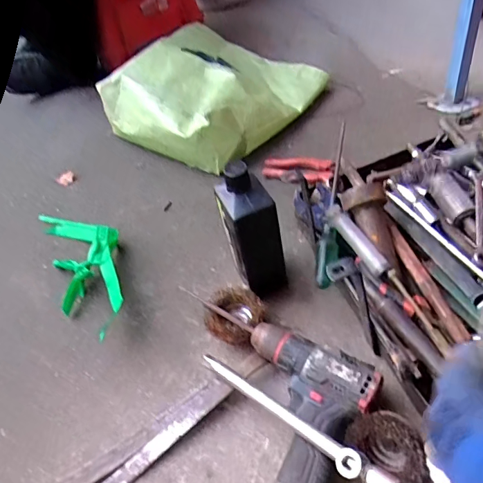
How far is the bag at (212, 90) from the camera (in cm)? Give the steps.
Opposite edges: (97, 92), (328, 76)
True size across the view ~ 46.6 cm
Size in pixels = sqrt((328 - 97)**2 + (92 - 76)**2) = 232 px
Focal length ~ 430 px
Distance from the camera = focal length * true size / size in pixels = 430 * 46.6 / 232 = 86.4 cm
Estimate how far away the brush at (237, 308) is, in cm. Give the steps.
Opposite edges: (250, 290), (217, 338)
True size across the view ~ 7.7 cm
Size in pixels = sqrt((250 - 217)**2 + (338 - 290)**2) = 58 px
Distance from the camera = focal length * true size / size in pixels = 430 * 7.7 / 58 = 57.1 cm
